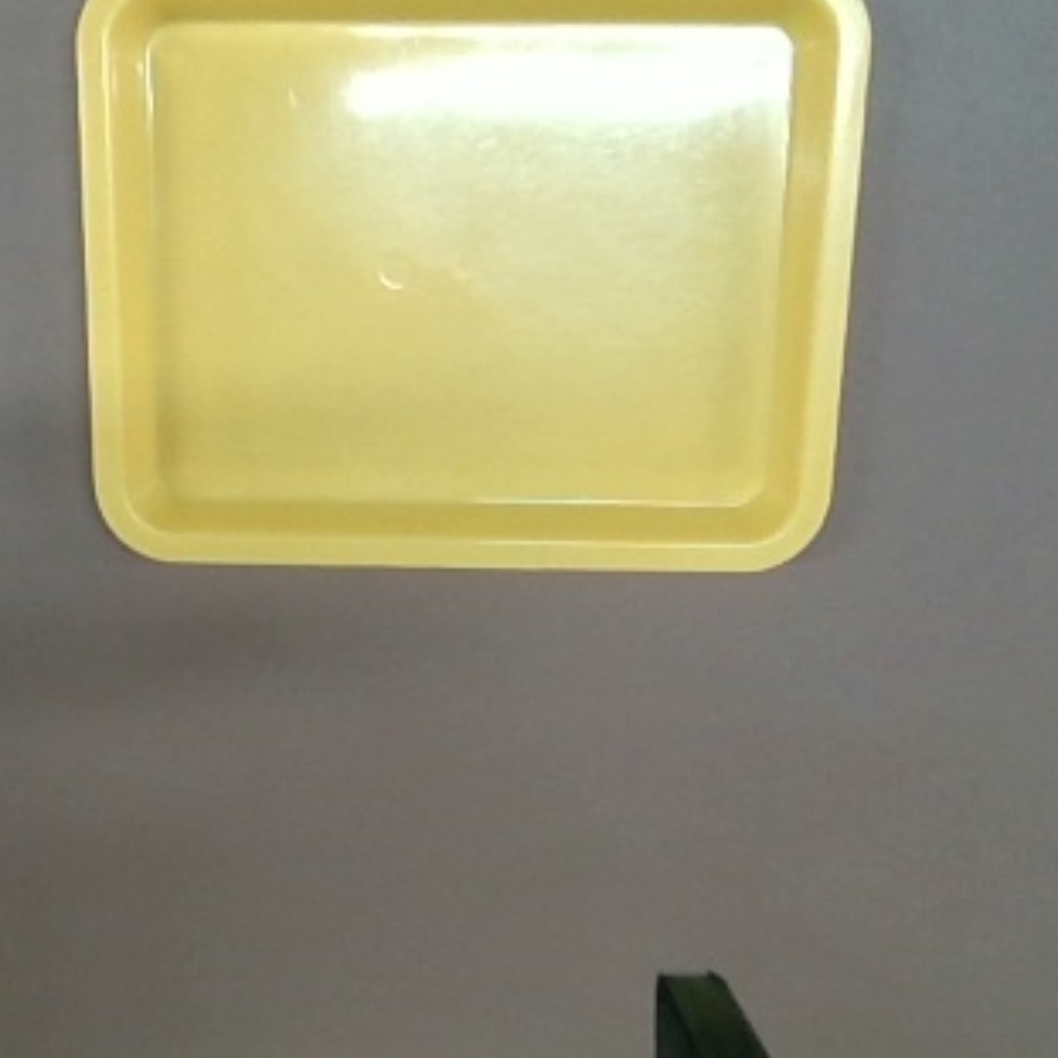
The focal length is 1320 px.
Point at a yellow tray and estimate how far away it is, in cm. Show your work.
Pixel: (471, 243)
Opposite edges: (90, 261), (848, 261)
Size in the image = 848 - 90 = 758 px
True size ≈ 32.8 cm
Depth = focal length * true size / size in the image = 1320 * 32.8 / 758 = 57.1 cm
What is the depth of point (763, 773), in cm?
64.4
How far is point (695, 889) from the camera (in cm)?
66.0
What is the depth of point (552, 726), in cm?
64.4
